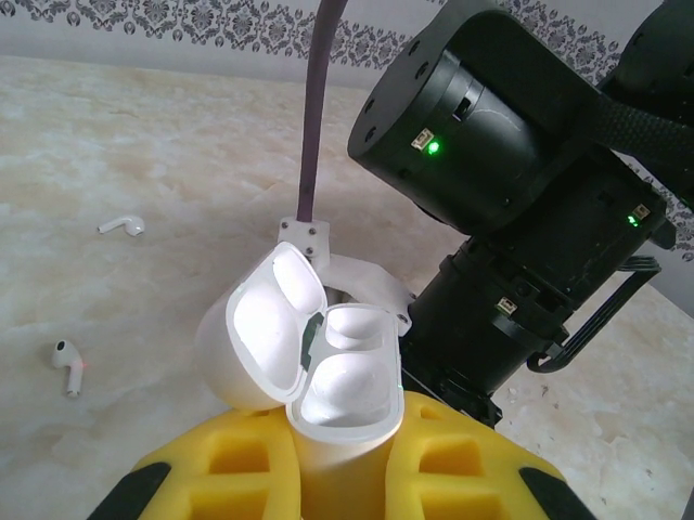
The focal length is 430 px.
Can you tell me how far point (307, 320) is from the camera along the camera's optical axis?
9.9cm

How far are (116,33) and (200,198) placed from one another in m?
0.285

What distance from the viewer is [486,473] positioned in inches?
2.40

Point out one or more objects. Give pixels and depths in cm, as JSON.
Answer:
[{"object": "charging case", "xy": [347, 379], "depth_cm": 8.7}]

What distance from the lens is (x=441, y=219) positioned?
0.543 ft

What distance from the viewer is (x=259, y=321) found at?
0.265 ft

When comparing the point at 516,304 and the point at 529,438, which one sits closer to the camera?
the point at 516,304

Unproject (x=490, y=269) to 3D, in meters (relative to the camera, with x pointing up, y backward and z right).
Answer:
(-0.002, -0.179, 0.063)

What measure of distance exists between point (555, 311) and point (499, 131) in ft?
0.265

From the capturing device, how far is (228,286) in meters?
0.335

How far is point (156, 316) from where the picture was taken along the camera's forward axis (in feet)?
0.957

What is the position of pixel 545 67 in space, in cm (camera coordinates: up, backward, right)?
(6.2, -13.3, 6.5)

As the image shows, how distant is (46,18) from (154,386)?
17.84 inches

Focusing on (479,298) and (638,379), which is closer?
(479,298)

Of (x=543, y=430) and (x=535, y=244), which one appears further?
(x=543, y=430)

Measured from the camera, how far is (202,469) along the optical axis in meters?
0.063

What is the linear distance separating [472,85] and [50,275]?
28.7cm

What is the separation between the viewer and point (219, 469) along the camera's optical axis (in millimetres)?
70
